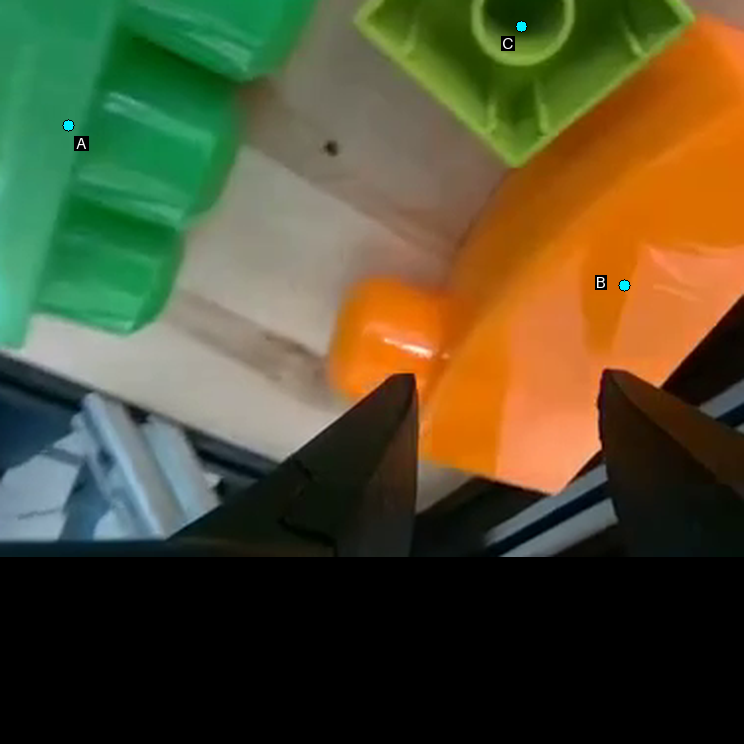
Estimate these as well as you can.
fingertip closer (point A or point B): point B
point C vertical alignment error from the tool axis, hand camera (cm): 6.0 up
